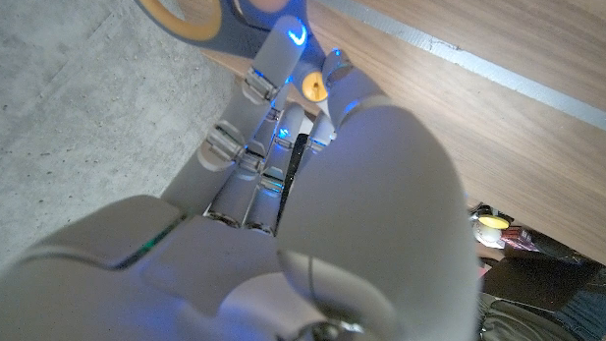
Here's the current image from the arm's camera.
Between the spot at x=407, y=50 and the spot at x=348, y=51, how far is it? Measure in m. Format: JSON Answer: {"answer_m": 0.087}
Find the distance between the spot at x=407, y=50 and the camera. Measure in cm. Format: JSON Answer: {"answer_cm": 29.9}
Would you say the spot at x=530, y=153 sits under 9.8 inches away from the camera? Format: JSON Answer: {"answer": false}
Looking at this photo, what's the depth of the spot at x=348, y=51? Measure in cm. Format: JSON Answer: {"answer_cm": 34.6}
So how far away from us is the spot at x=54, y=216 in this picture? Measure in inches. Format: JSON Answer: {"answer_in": 13.8}
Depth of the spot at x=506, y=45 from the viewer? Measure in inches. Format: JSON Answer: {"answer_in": 9.6}
